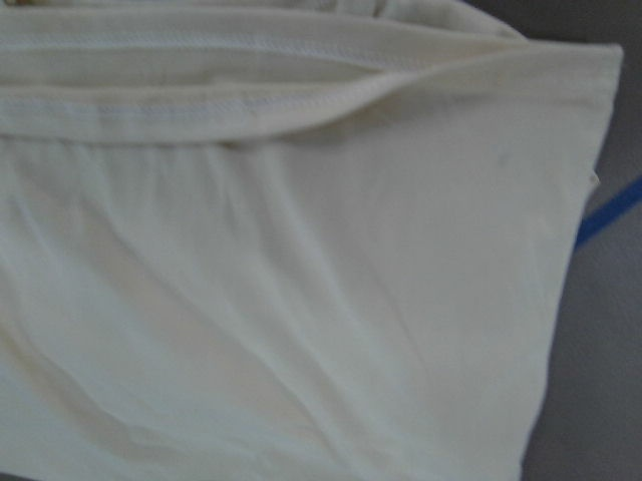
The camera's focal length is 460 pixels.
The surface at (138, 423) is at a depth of 30 cm.
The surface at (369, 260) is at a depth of 25 cm.
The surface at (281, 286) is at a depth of 26 cm.
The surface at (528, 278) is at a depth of 25 cm.
